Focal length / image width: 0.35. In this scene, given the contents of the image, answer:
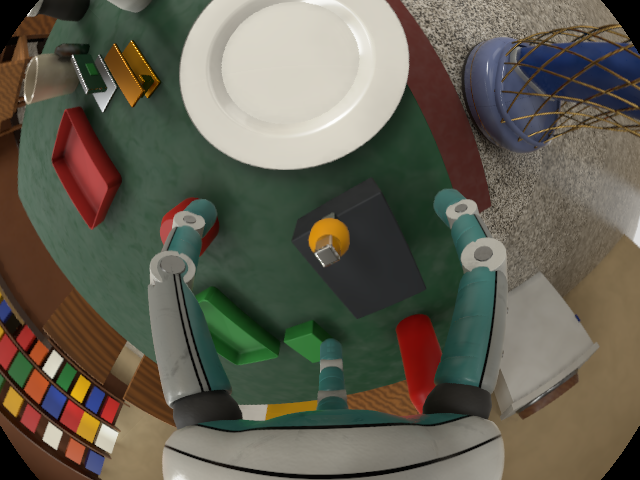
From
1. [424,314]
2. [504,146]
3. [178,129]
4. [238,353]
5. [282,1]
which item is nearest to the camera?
[282,1]

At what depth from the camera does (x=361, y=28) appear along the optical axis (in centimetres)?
13.8

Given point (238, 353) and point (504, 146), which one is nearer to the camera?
point (238, 353)

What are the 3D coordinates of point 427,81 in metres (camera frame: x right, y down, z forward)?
(0.463, -0.682, 0.710)

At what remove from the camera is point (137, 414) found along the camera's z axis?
1.870 meters

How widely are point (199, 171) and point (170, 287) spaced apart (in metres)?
0.220

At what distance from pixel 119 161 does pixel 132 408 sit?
4174 mm

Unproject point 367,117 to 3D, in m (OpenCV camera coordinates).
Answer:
(0.044, -0.114, 0.183)

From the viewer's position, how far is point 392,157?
21.8 centimetres

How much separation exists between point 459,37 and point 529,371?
1985 millimetres

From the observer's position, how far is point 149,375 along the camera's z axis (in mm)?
884

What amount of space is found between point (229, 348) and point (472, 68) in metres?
1.268

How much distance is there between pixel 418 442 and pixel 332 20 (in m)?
0.268

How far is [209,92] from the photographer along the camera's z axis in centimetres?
17.1

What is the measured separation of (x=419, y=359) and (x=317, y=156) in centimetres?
30.4

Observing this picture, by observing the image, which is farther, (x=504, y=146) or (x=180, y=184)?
(x=504, y=146)

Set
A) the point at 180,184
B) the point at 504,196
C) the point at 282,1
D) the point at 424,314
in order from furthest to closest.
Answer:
the point at 504,196 → the point at 424,314 → the point at 180,184 → the point at 282,1

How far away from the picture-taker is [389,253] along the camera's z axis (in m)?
0.200

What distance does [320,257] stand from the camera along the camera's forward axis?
0.124 m

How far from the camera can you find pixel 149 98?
17.8 centimetres

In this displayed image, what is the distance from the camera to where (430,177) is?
8.88 inches

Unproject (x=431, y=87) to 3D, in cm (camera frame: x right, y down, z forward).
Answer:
(48.3, -66.1, 72.2)
